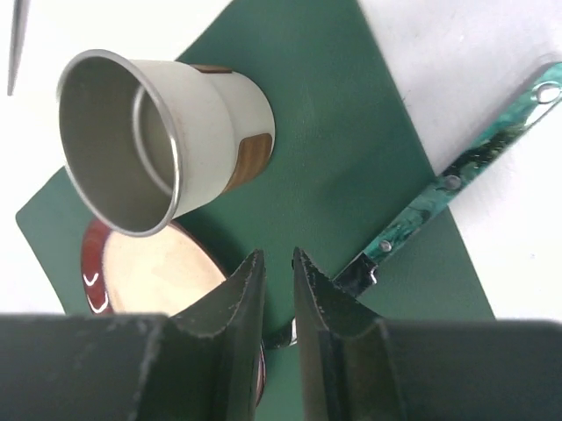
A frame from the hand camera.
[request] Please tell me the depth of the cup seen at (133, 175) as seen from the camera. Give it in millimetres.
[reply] I'd estimate 182 millimetres.
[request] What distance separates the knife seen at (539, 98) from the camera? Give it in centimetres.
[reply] About 13.2 centimetres.
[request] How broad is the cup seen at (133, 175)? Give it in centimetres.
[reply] 10.1 centimetres, roughly.
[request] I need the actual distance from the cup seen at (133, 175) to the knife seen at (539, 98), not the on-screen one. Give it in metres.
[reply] Just about 0.188 metres.
